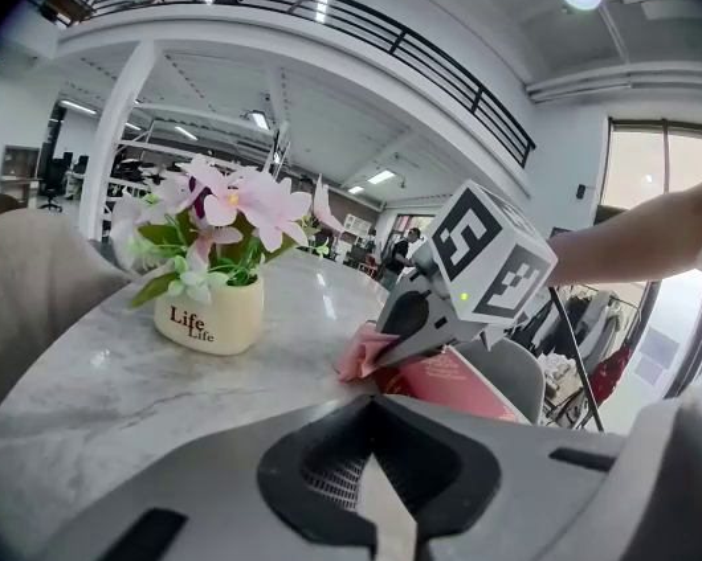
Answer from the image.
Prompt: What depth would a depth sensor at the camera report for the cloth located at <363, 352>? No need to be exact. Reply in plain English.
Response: The camera's distance to the cloth located at <363, 352> comes out to 8in.

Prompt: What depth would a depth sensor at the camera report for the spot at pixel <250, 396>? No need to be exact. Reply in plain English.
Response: The camera's distance to the spot at pixel <250, 396> comes out to 6in.

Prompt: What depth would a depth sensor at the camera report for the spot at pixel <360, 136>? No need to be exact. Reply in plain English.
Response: The camera's distance to the spot at pixel <360, 136> comes out to 124in.

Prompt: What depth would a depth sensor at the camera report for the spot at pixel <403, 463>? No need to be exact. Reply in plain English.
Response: The camera's distance to the spot at pixel <403, 463> comes out to 3in.

